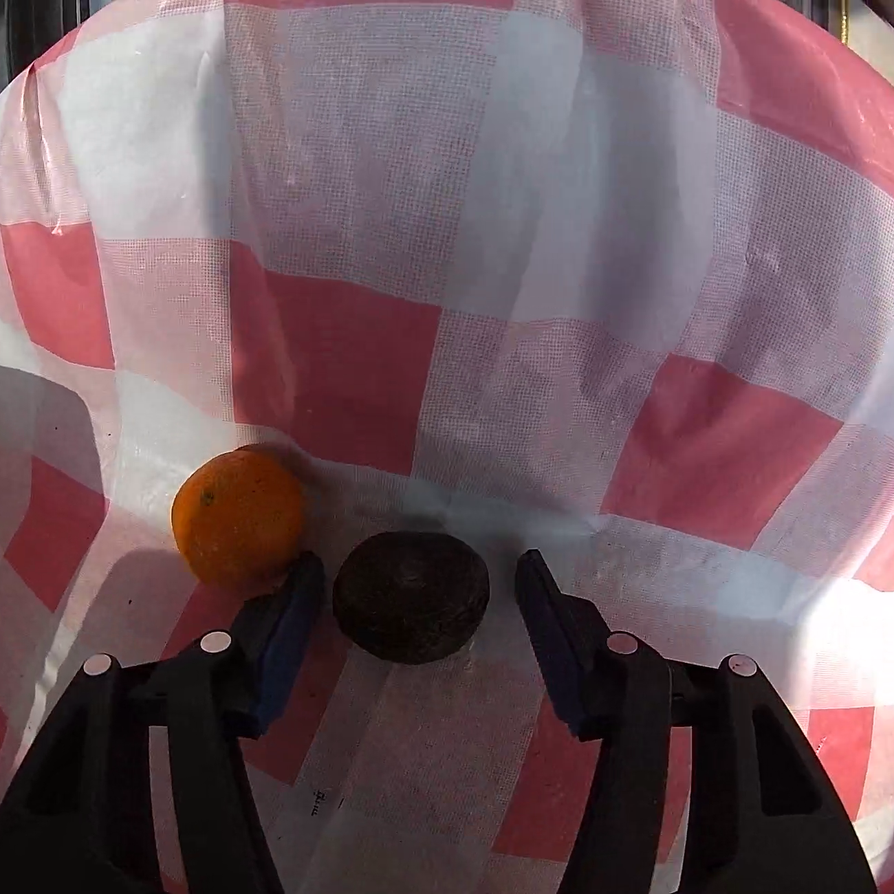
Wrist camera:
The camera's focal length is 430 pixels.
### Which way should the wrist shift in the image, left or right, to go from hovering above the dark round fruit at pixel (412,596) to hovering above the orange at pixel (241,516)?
left

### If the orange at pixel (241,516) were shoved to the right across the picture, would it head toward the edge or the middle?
the middle

